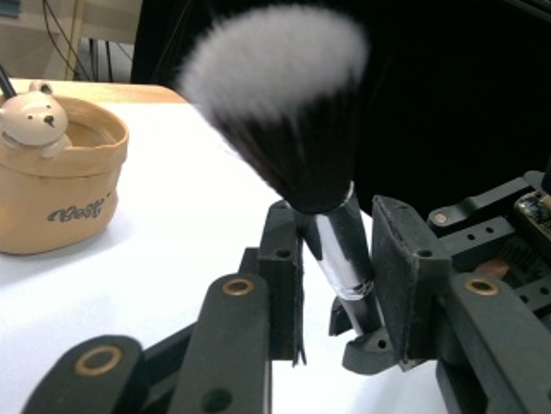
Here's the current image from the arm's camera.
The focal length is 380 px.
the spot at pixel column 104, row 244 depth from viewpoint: 0.27m
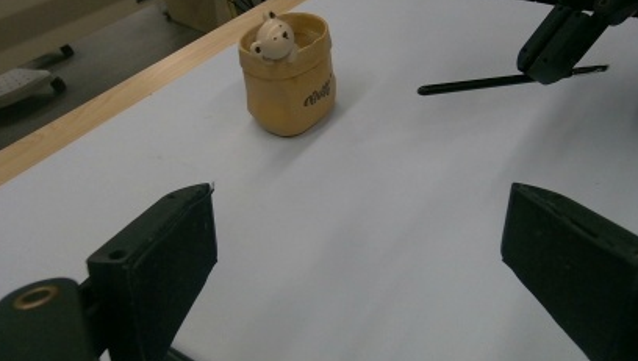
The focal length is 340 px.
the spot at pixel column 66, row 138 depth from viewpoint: 0.38m
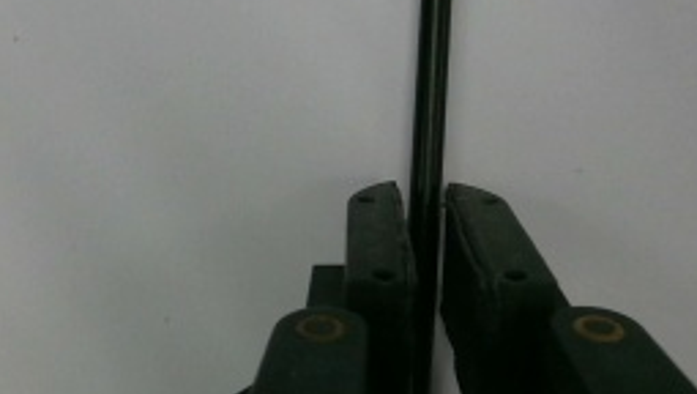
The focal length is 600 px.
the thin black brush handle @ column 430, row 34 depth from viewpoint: 0.11m
